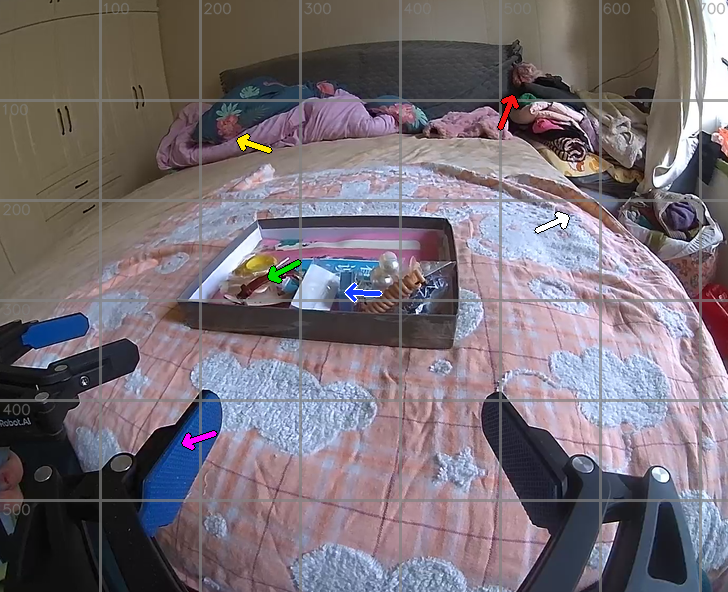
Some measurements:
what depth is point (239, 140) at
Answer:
1443 millimetres
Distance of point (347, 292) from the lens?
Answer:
323 millimetres
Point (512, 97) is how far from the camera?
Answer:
1612 millimetres
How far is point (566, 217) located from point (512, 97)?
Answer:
1647 millimetres
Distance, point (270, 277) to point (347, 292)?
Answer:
85 millimetres
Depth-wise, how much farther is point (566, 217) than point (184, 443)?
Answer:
450 millimetres
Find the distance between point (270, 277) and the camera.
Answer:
333 millimetres
